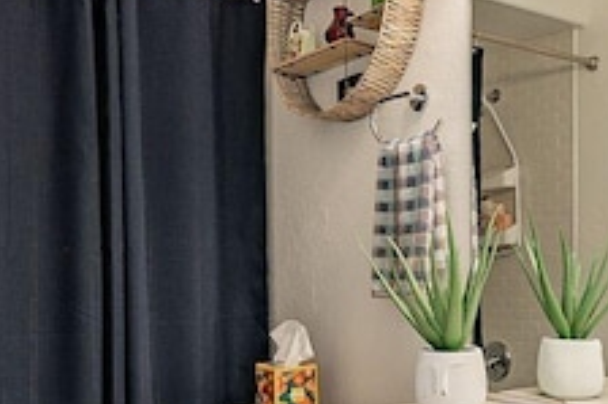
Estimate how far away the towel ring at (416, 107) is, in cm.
177.9
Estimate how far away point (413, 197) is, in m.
1.734
